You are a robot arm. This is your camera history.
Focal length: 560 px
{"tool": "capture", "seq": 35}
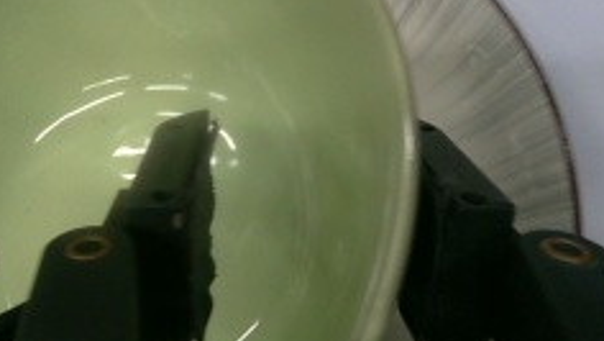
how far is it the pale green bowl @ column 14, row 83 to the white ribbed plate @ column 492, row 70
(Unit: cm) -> 12.9cm
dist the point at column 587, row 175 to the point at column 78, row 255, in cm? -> 12.5cm
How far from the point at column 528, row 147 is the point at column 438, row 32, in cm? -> 3.5cm
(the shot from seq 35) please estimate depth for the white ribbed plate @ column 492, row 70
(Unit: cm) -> 12.6cm
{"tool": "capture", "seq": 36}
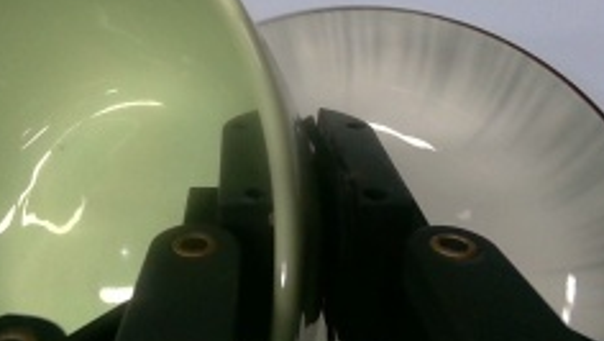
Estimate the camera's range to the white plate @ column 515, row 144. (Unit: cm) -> 17.9cm
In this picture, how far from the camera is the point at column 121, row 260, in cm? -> 16.0cm
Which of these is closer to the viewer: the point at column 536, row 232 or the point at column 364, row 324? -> The point at column 364, row 324
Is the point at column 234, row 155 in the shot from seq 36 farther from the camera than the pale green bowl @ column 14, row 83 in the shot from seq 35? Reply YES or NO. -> NO
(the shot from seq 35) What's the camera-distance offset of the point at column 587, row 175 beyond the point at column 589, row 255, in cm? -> 7.2cm
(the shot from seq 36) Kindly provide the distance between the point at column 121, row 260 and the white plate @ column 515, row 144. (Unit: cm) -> 12.4cm
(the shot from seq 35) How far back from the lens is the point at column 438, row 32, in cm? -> 13.5cm
